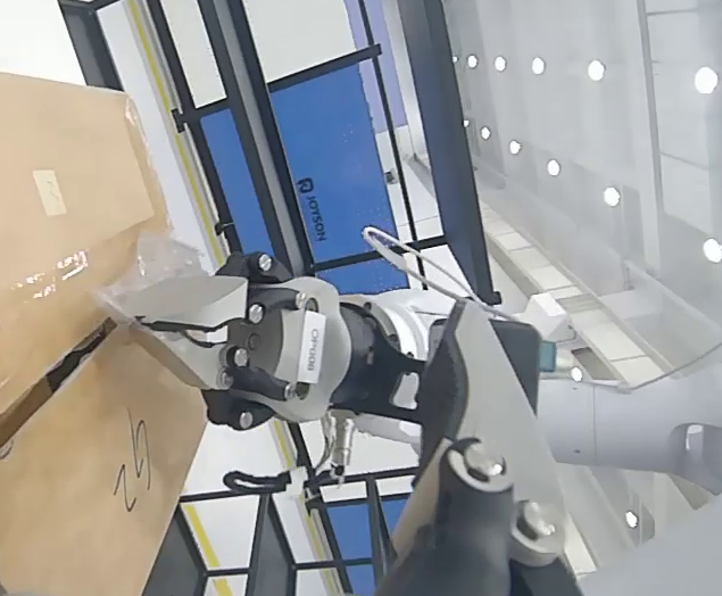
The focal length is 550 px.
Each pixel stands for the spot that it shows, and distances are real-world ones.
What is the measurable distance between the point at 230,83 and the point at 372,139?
222.8 cm

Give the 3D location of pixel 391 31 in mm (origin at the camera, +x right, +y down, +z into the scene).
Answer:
(170, -1421, 3028)

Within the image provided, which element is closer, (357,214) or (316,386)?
(316,386)

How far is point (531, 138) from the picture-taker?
6.302 meters

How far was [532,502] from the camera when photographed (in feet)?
0.296

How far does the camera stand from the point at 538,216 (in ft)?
21.033

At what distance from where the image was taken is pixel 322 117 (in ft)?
9.858

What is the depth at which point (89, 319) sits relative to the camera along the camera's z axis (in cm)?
21.1

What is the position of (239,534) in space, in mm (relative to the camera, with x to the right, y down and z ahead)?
(-533, 1082, 2461)

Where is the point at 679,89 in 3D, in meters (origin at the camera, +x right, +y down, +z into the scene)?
(2.468, -1.654, 5.038)

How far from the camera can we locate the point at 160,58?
9.398ft

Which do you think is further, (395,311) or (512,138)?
(512,138)

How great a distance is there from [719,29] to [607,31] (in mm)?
868

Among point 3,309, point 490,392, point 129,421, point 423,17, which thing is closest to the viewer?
point 490,392

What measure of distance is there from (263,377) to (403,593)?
0.191 metres

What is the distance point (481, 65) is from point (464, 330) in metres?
6.575

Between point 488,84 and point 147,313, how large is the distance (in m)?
6.540

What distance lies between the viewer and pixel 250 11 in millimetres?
2767

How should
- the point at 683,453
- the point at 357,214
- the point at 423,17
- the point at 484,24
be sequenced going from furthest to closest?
the point at 484,24 > the point at 357,214 > the point at 423,17 > the point at 683,453

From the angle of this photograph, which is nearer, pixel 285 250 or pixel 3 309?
pixel 3 309

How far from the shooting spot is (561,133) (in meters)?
6.025

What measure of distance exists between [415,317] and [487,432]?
0.248 m

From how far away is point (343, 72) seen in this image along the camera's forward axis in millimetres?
2926
